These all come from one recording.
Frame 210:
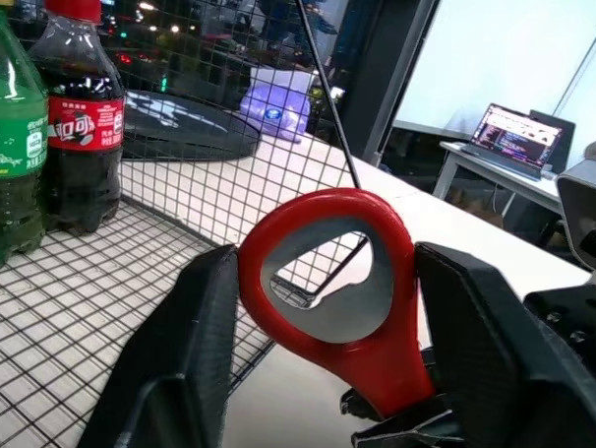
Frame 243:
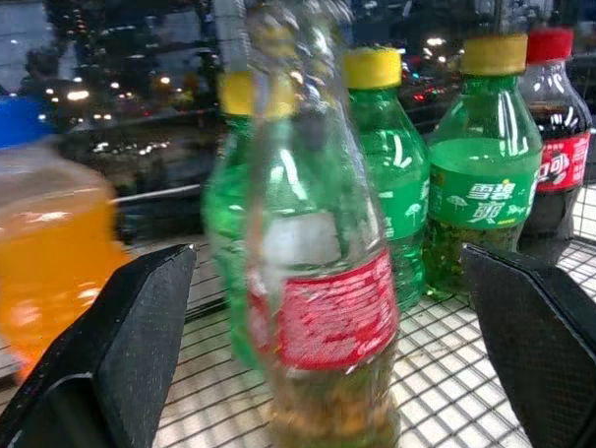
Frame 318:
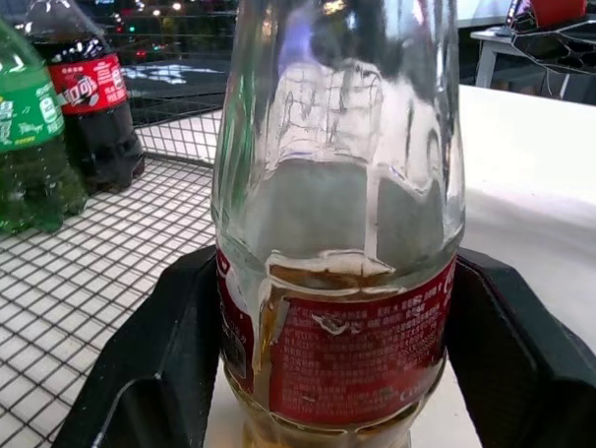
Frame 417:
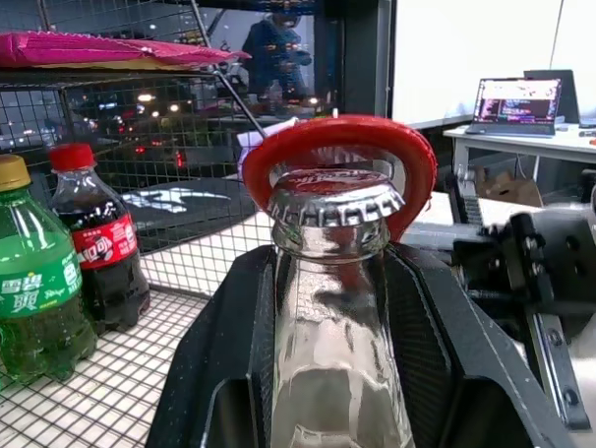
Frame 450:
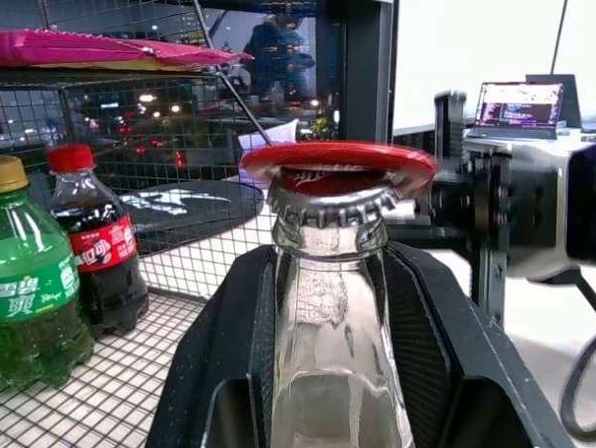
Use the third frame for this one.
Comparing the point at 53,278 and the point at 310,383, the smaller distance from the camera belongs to the point at 310,383.
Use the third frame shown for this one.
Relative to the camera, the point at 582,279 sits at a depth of 21.7cm.
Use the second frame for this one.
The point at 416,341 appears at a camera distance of 23.4cm.
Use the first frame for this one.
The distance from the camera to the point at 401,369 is 11.0cm.
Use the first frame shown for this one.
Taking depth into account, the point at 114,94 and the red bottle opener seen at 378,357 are 23.6cm apart.
